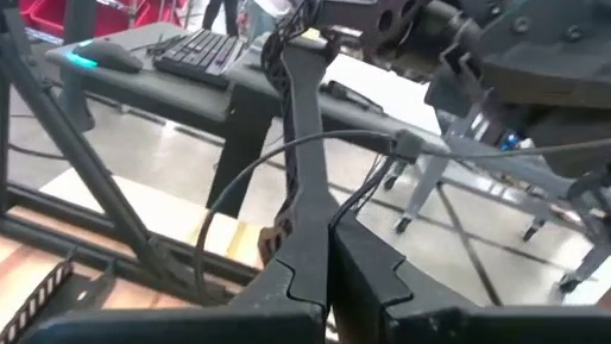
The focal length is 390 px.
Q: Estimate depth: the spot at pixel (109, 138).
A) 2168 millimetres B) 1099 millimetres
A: A
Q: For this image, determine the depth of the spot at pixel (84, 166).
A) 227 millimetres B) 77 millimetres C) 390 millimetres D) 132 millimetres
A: C
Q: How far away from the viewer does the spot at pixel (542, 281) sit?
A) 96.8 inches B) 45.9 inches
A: A
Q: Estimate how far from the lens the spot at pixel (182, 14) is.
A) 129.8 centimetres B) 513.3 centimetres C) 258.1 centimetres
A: C
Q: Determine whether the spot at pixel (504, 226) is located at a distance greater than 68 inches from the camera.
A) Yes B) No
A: A
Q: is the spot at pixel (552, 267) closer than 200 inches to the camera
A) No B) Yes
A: B
